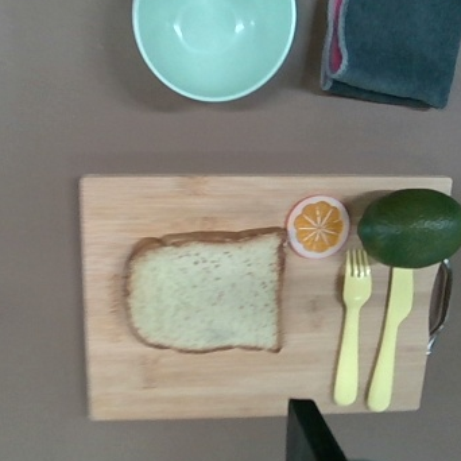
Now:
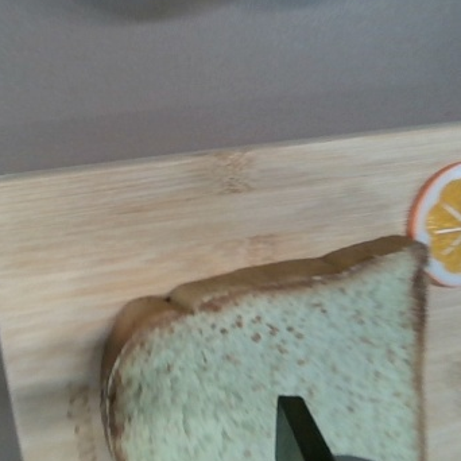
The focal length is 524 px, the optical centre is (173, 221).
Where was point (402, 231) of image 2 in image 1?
[282, 225]
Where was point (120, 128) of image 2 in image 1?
[148, 159]
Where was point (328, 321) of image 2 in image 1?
[231, 261]
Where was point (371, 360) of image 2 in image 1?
[253, 285]
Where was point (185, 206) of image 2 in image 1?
[172, 198]
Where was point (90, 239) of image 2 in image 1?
[127, 207]
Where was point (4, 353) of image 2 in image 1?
[83, 252]
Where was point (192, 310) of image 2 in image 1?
[166, 244]
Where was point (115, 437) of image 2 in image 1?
[125, 296]
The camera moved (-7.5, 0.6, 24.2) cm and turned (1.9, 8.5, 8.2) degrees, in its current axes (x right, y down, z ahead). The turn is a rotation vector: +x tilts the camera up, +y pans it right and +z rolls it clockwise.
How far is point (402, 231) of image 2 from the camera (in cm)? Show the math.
Same point in image 1: (282, 225)
Lens distortion: small
Without the rotation = (282, 225) rotated by (-1.9, -8.5, -8.2) degrees = (204, 232)
Shift in x = 204 - 402 = -198 px
Pixels from centre = 204 - 173 = 31 px
Depth = (focal length * move right - pixels from centre * move ahead) / shift = (524 * (-7.5) - 31 * 24.2) / (-198) = (-3930 - 750.2) / (-198) = -4680.2 / (-198) = 23.6 cm
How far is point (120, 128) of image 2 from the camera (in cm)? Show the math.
Same point in image 1: (148, 159)
Lens distortion: small
Without the rotation = (148, 159) rotated by (-1.9, -8.5, -8.2) degrees = (62, 185)
Shift in x = 62 - 120 = -58 px
Pixels from centre = 62 - 173 = -111 px
Depth = (focal length * move right - pixels from centre * move ahead) / shift = (524 * (-7.5) - (-111) * 24.2) / (-58) = (-3930 - (-2686.2)) / (-58) = -1243.8 / (-58) = 21.4 cm
